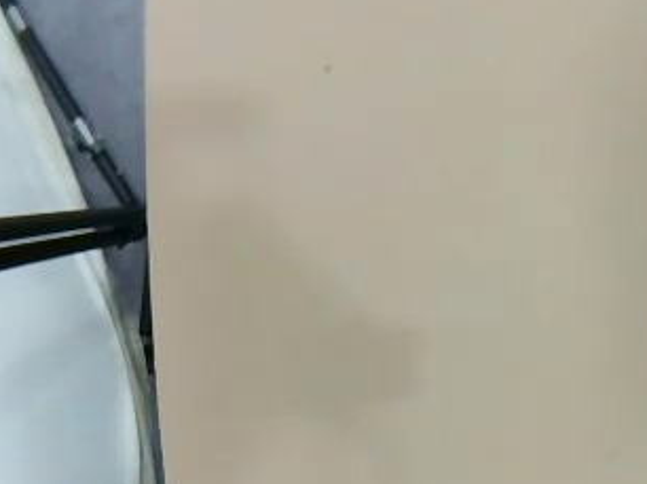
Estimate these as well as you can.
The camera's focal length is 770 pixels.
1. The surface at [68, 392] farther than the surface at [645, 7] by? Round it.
Roughly 66 cm.
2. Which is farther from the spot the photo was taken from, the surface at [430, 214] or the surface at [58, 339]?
The surface at [58, 339].
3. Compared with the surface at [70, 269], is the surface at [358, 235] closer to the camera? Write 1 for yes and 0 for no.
1
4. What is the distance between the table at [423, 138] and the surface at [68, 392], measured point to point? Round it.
Roughly 78 cm.
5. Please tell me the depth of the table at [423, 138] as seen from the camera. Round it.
Roughly 31 cm.
